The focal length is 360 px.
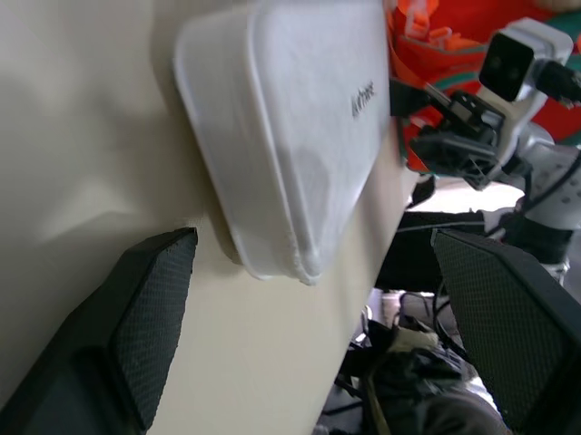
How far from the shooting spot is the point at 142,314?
2.59 inches

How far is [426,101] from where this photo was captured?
0.943 feet

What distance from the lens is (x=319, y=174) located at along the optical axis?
110mm

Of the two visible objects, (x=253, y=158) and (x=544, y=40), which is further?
(x=544, y=40)

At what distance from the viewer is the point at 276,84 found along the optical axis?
83 millimetres

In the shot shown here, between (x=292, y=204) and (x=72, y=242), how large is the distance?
54mm

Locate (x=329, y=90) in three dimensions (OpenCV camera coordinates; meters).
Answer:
(0.013, -0.043, 0.119)

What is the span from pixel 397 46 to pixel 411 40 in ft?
0.050

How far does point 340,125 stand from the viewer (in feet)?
0.439

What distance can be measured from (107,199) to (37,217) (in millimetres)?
16

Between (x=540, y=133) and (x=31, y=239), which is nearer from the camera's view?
(x=31, y=239)

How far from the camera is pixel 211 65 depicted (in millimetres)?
84

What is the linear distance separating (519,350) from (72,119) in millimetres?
104

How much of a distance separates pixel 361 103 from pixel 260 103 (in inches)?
3.56

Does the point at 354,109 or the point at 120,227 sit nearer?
the point at 120,227

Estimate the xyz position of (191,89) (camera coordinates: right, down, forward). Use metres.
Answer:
(-0.025, -0.032, 0.089)

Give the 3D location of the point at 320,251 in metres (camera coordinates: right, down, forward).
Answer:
(0.009, 0.010, 0.110)

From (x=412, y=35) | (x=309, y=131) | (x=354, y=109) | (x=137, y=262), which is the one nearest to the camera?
(x=137, y=262)

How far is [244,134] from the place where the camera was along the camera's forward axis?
0.088 m

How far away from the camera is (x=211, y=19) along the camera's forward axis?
0.085 metres

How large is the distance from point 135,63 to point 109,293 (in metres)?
0.059

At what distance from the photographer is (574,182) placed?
30.4 centimetres

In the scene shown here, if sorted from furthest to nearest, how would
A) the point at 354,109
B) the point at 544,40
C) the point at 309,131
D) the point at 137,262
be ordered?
the point at 544,40 > the point at 354,109 > the point at 309,131 > the point at 137,262
